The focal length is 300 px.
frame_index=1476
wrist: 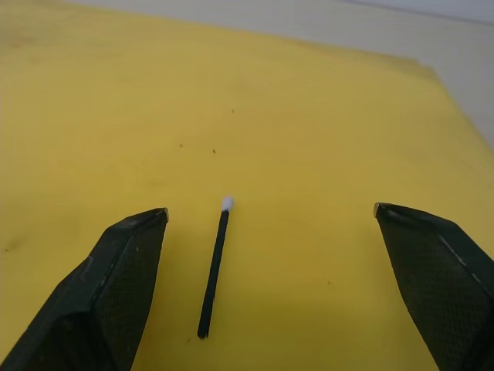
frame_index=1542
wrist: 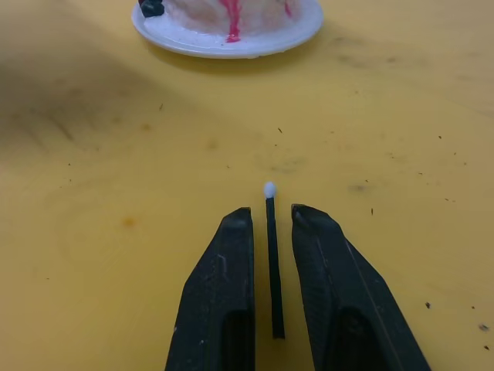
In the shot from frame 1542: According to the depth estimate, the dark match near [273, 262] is 10 cm from the camera.
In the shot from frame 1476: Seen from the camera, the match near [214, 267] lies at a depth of 11 cm.
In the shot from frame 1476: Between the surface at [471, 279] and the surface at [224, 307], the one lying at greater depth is the surface at [224, 307].
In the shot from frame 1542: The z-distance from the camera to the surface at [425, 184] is 13 cm.
